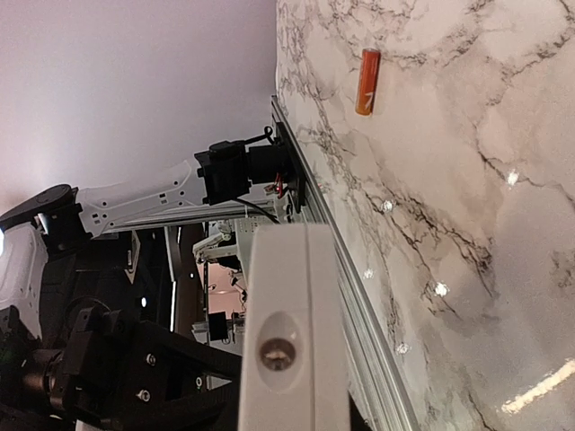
From the viewpoint of this photo, the spot at pixel (347,246) is 273 millimetres away.
The spot at pixel (429,197) sits 139 millimetres from the camera.
Straight-line distance, the spot at pixel (347,246) to the spot at pixel (523,98): 212 millimetres.
From the viewpoint of this photo, the spot at pixel (523,98) is 73 millimetres away.
Of the two, the spot at pixel (92,89) and the spot at pixel (346,26), the farther is the spot at pixel (92,89).
The spot at pixel (459,71) appears at a camera distance of 100 millimetres.
The range from the camera to the spot at pixel (126,342) is 142 millimetres.
